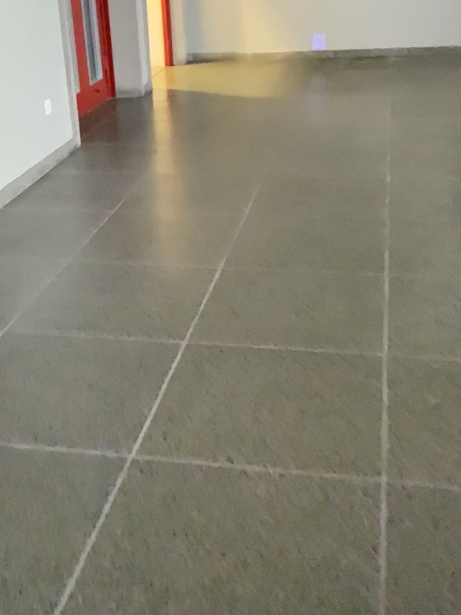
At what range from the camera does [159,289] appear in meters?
3.45

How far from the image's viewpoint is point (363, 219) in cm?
410

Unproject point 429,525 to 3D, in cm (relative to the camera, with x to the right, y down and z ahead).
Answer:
(48, 52, 217)

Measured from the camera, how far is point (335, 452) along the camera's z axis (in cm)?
245

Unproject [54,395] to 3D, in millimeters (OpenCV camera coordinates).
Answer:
(-559, 276, 2747)

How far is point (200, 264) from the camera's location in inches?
144

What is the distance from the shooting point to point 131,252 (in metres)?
3.82

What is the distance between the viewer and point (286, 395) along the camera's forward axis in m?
2.72

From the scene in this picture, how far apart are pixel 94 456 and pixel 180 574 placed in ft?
1.74

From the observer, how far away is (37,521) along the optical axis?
2.20 meters

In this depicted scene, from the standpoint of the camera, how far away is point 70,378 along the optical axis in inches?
112

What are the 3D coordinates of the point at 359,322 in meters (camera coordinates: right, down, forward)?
(0.46, 0.05, 3.15)

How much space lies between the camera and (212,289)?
3.44m
